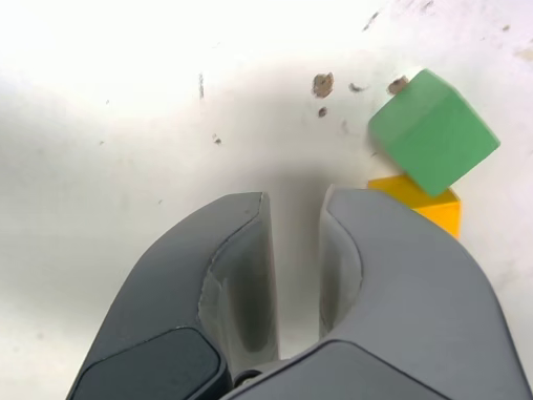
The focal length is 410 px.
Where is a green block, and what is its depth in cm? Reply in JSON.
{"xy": [427, 128], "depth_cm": 18.8}
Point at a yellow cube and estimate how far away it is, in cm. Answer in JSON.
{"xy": [441, 208], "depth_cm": 21.8}
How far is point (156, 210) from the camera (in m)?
0.26
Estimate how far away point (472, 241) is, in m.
0.27
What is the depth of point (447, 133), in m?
0.19
